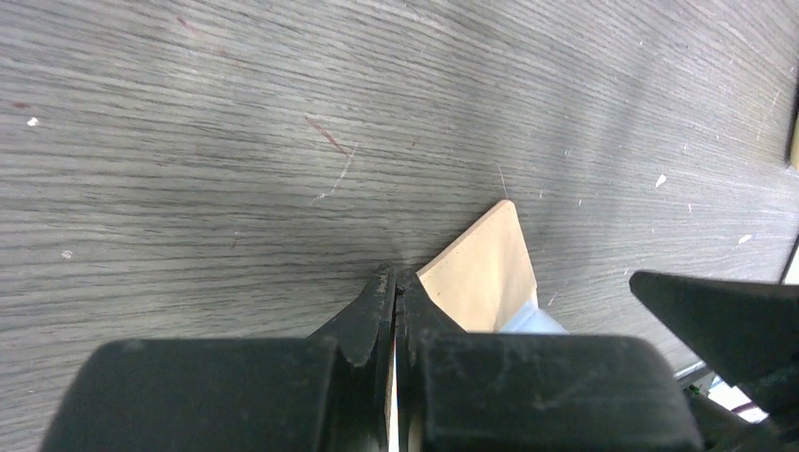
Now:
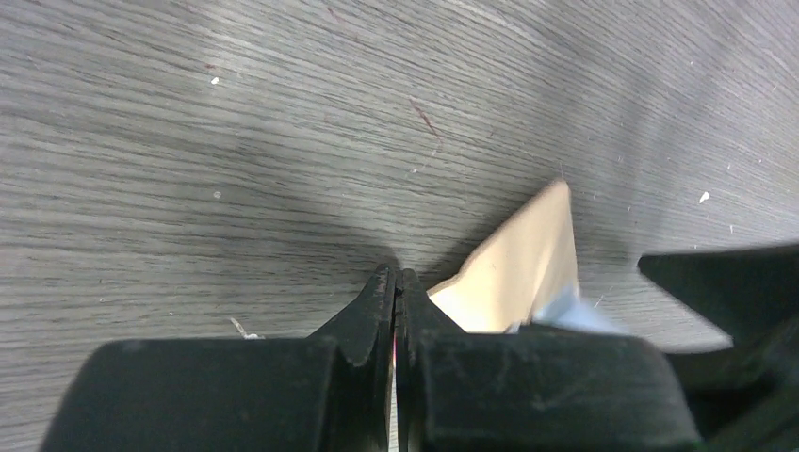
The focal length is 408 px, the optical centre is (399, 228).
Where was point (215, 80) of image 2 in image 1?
[33, 121]
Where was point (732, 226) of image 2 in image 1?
[690, 205]
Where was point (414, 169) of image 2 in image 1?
[321, 194]
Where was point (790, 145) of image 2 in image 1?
[747, 118]
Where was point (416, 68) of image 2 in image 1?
[309, 80]
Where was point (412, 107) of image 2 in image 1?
[310, 126]
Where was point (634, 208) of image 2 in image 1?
[586, 201]
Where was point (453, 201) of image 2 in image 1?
[375, 221]
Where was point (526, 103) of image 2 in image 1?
[451, 105]
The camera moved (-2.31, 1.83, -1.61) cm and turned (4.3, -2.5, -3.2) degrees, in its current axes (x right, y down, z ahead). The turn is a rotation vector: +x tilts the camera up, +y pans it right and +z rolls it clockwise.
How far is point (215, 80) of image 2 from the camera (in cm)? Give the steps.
In image 1: (33, 121)
Lens distortion: small
Corrected for the turn = (33, 121) rotated by (-4.3, 2.5, 3.2) degrees = (75, 138)
Disparity in x = 75 - 215 = -140 px
Pixels from centre = 75 - 399 = -324 px
Depth = (focal length * move right - pixels from centre * move ahead) / disparity = (408 * (-2.31) - (-324) * (-1.61)) / (-140) = (-942.48 - 521.64) / (-140) = -1464.12 / (-140) = 10.5 cm
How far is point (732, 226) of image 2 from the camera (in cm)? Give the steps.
In image 1: (690, 205)
Lens distortion: small
Corrected for the turn = (690, 205) rotated by (-4.3, 2.5, 3.2) degrees = (718, 253)
Disparity in y = 253 - 226 = 27 px
Pixels from centre = 253 - 228 = 25 px
Depth = (focal length * move down - pixels from centre * move ahead) / disparity = (408 * 1.83 - 25 * (-1.61)) / 27 = (746.64 - (-40.25)) / 27 = 786.89 / 27 = 29.1 cm
